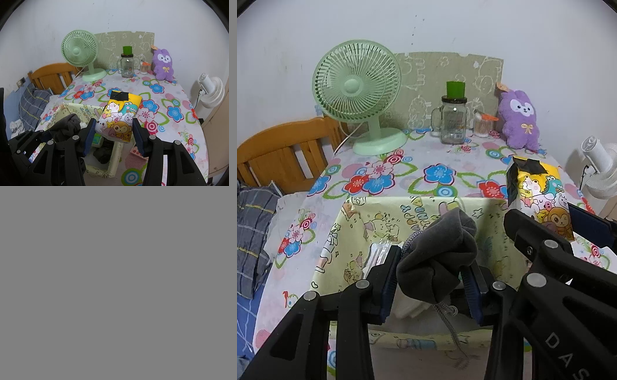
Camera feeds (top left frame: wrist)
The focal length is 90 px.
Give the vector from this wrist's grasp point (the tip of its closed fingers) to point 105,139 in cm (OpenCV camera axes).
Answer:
(-2.3, 7.1, 8.0)

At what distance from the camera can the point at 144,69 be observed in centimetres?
52.3

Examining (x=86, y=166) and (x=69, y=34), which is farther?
(x=69, y=34)

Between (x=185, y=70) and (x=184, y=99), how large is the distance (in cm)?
37.3

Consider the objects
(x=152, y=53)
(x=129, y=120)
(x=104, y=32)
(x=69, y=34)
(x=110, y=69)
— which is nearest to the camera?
(x=129, y=120)

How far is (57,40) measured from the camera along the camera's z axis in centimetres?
51.6

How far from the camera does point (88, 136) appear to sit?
0.080 m

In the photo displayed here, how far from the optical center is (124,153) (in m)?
0.208

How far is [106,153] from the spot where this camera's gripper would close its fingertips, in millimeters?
94

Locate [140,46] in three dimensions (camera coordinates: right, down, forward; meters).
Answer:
(0.179, -0.345, 0.502)

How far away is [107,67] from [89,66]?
161mm

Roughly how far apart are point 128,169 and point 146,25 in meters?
0.703

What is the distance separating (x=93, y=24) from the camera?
43.3 cm

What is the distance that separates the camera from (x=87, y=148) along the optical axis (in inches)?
2.90

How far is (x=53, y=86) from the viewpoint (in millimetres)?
838

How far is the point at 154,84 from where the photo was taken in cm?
45.0

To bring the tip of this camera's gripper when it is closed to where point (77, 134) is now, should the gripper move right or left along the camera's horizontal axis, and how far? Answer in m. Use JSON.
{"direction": "left", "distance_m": 0.057}

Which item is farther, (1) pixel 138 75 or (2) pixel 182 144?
(1) pixel 138 75

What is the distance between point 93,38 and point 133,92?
326 mm

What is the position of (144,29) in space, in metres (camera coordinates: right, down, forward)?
(0.198, -0.442, 0.414)

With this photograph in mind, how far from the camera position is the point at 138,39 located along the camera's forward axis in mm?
471

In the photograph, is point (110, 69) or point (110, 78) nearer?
point (110, 78)

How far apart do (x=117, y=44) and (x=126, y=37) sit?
0.262 ft

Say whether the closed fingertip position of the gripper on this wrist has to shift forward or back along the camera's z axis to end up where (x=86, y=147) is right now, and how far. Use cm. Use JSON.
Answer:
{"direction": "back", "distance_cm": 6.1}

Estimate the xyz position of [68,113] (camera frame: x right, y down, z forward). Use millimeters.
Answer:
(-147, 50, 259)

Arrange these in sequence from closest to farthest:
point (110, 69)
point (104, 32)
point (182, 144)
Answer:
point (182, 144), point (104, 32), point (110, 69)

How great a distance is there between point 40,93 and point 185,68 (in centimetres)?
146.3
